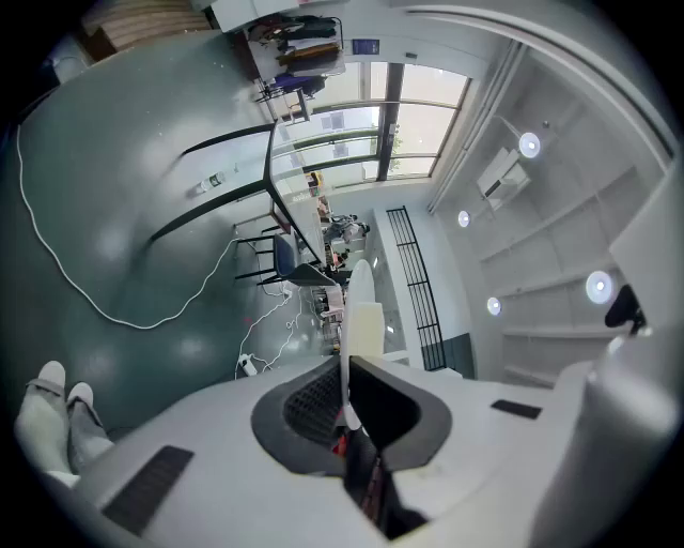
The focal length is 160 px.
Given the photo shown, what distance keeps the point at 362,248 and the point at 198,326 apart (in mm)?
7183

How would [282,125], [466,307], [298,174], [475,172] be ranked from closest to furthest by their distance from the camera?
[282,125] < [298,174] < [475,172] < [466,307]

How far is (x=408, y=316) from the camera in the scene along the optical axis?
203.70 inches

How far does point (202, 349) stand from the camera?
2.535ft

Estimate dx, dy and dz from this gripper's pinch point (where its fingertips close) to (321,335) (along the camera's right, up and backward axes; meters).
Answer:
(-0.520, -1.474, -3.633)

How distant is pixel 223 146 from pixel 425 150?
5332 mm

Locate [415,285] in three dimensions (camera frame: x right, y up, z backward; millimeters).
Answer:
(2596, -457, -5468)

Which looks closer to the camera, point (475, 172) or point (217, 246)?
point (217, 246)

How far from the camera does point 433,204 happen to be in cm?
560.3

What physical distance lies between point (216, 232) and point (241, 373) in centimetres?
114.9

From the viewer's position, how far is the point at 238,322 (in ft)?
3.947

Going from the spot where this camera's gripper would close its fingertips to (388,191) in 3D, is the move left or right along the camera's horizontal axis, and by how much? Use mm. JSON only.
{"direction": "right", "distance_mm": 1590}

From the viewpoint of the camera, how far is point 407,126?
10.415ft

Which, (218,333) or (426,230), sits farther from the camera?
(426,230)

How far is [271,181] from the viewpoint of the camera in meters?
0.586

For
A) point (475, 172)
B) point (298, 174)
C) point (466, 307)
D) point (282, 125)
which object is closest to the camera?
point (282, 125)

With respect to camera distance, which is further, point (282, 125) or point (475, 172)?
point (475, 172)

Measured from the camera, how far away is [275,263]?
122.2cm

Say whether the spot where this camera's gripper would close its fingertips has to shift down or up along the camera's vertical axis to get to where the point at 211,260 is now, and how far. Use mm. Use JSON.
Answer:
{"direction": "up", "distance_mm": 142}

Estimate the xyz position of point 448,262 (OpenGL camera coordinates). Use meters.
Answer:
(4.027, 0.368, -5.509)

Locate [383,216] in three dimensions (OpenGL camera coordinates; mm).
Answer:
(1574, 2152, -5959)

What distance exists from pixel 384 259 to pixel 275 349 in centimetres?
496.5

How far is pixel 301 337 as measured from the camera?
2.535 m

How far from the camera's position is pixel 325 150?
3757mm

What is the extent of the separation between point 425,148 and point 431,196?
6.846 feet

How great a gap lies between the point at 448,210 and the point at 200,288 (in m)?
7.800

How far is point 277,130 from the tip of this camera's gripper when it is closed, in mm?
1072
